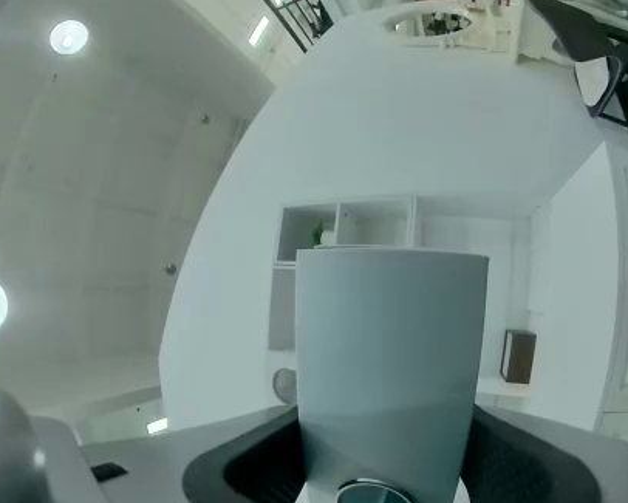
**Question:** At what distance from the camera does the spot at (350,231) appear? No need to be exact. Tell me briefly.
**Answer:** I'd say 108 cm.

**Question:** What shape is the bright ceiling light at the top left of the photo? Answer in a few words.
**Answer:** Round, like a disc

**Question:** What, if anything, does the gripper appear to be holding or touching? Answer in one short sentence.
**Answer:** It appears to be holding a large, plain, pale grey object between its black-padded fingers.

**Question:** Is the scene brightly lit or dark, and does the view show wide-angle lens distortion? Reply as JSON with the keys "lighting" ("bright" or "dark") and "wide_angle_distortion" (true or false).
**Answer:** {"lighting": "bright", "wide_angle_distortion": true}

